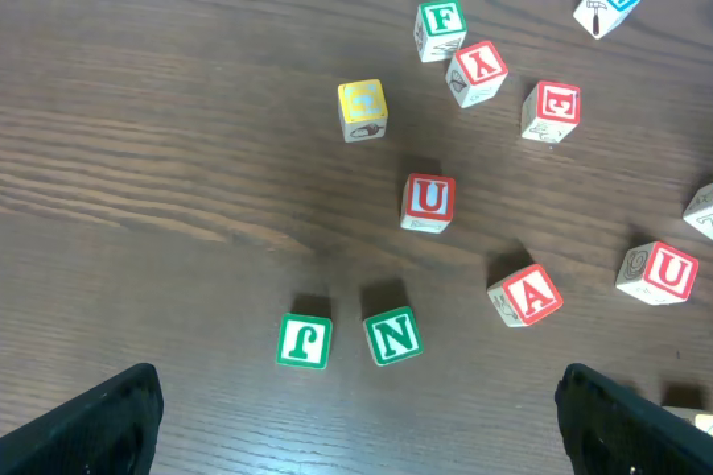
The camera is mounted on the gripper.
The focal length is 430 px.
Operator question: is the green-edged block @ (395, 342) to the gripper's left in this view? (yes/no) -> No
Report the distance the green-edged block @ (395, 342) lies ahead of the fingertips along the gripper's heading. Answer in centimeters. -> 13.2 cm
